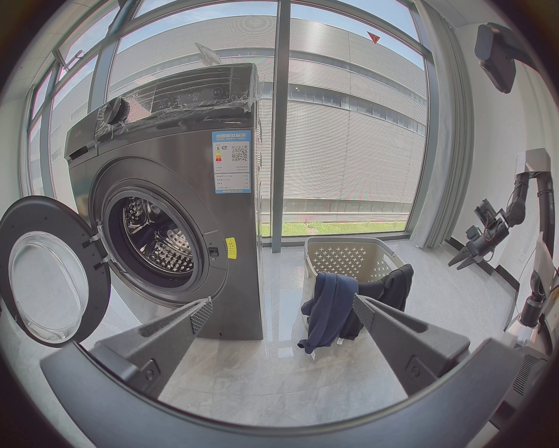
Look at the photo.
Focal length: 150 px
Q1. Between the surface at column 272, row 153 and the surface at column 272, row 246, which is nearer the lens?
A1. surface at column 272, row 153

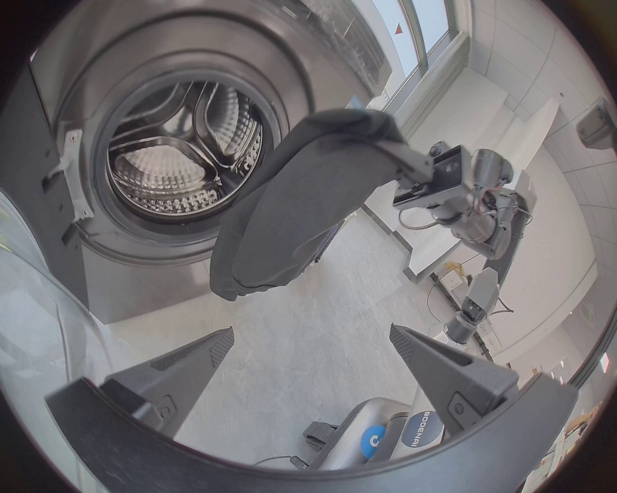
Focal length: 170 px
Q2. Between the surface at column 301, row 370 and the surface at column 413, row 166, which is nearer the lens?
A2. surface at column 413, row 166

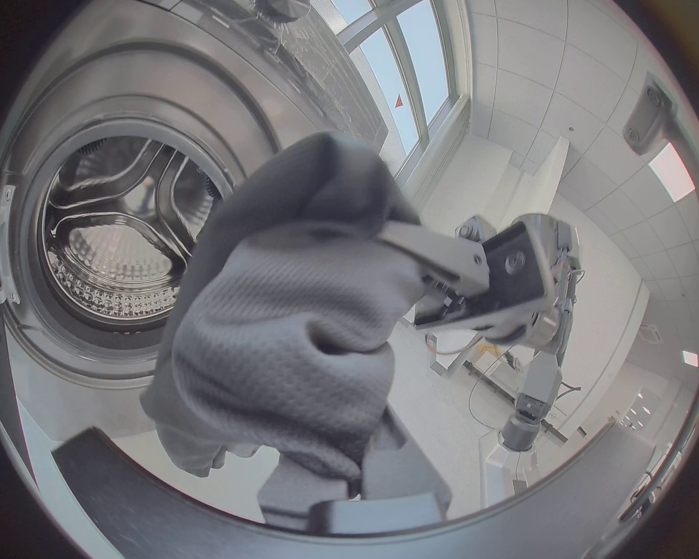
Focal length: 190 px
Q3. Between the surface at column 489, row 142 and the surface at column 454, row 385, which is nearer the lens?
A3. surface at column 454, row 385

